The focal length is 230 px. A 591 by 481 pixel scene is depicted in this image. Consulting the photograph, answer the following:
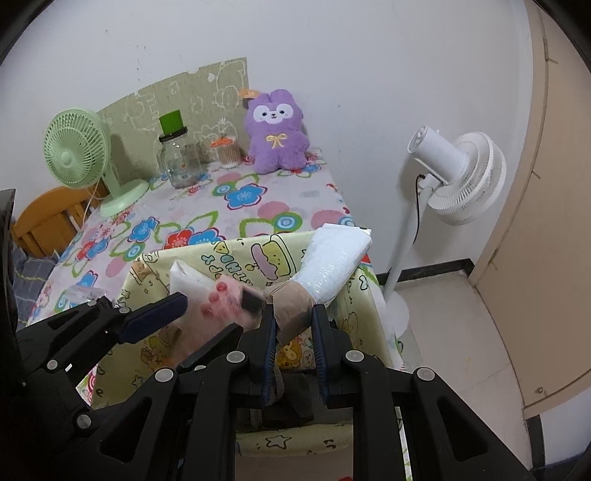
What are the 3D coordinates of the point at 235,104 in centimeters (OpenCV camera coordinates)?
(-15.4, -35.7, 51.8)

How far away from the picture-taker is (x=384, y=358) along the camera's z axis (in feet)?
0.355

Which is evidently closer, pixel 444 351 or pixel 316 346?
pixel 316 346

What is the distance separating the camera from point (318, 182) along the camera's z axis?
17.67 inches

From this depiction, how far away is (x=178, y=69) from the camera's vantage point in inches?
16.66

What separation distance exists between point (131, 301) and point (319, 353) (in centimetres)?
16.6

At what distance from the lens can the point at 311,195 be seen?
1.360 ft

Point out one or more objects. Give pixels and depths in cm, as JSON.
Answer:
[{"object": "white plastic-wrapped tissue pack", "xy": [333, 265], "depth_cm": 13.1}]

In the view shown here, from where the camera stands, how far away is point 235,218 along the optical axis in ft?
1.247

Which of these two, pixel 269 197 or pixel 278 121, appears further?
pixel 278 121

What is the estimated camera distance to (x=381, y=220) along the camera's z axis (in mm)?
813

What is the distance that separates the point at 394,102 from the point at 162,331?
721 mm

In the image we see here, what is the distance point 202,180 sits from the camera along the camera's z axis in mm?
522

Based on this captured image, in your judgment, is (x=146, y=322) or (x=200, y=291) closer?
(x=146, y=322)

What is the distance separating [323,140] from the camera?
1.998ft

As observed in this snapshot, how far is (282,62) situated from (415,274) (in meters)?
1.105

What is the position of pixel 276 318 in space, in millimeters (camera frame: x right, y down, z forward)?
(-9, 38, 109)

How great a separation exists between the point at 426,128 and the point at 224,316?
0.585 metres
